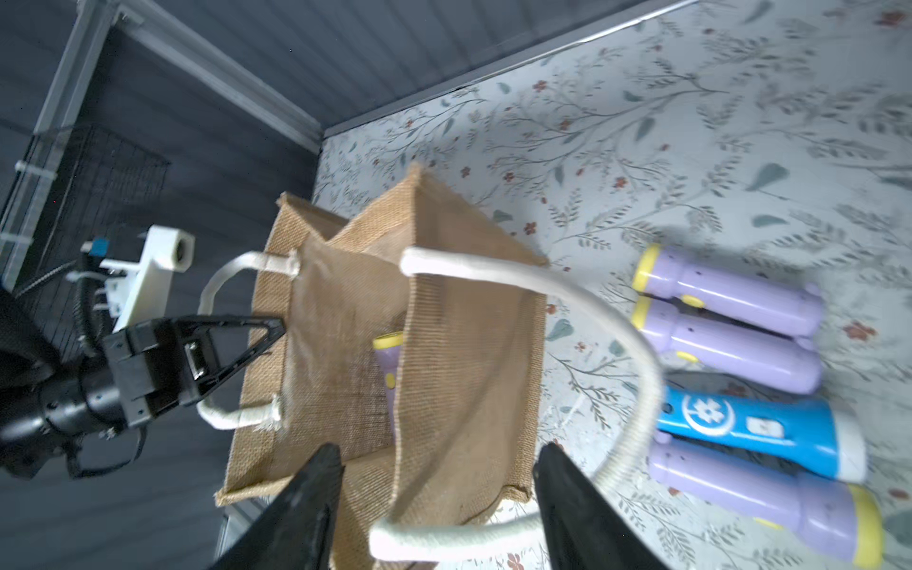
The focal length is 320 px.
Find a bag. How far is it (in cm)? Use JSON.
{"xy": [460, 456], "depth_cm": 21.1}
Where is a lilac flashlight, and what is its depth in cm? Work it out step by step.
Location: (767, 359)
Edge pixels: (719, 369), (733, 325)
Span in pixels = √((733 − 719)² + (369 − 325)²) = 46 px
Actual span ≈ 3.5 cm
Distance = focal length × actual span ÷ span in pixels = 320 × 3.5 ÷ 46 = 24.3 cm
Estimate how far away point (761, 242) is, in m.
0.285
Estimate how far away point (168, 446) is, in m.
0.573
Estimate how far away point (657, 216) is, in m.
0.335
